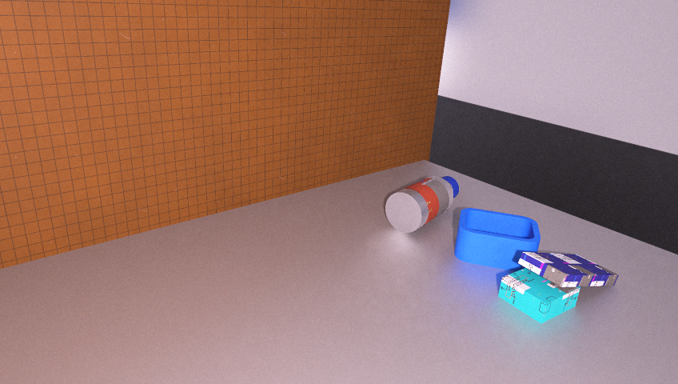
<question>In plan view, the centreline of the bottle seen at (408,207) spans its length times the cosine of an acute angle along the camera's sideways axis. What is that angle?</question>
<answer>51°</answer>
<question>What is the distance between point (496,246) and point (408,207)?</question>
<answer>0.103 m</answer>
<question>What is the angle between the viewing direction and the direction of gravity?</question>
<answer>67°</answer>
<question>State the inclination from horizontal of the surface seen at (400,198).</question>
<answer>90°</answer>
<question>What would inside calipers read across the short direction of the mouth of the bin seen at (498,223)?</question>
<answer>0.050 m</answer>
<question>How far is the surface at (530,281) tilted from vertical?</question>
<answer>90°</answer>
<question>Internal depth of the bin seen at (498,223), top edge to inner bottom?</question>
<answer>0.028 m</answer>
